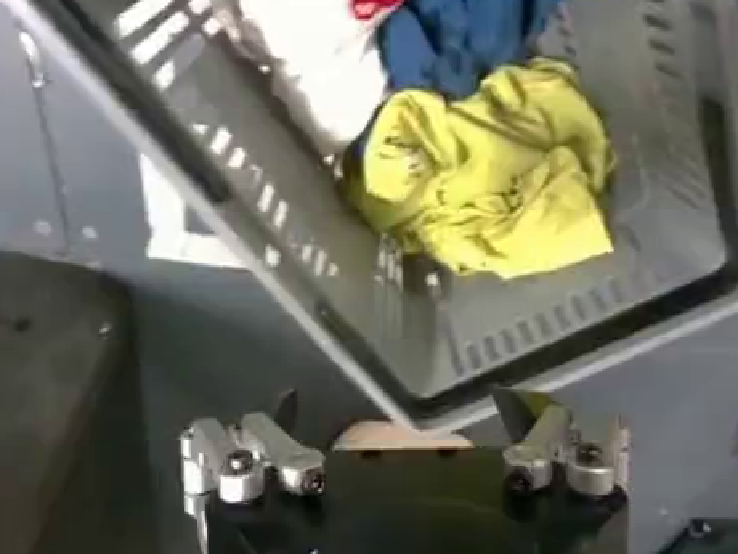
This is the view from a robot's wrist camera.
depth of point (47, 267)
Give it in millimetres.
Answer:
About 501 millimetres.
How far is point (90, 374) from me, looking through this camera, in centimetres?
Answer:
Around 45.3 centimetres.
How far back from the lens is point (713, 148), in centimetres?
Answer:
28.7 centimetres.
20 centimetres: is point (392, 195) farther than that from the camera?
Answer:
Yes.
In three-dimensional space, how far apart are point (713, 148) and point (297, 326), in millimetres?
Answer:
Approximately 403 millimetres.
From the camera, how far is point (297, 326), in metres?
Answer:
About 0.564 metres.
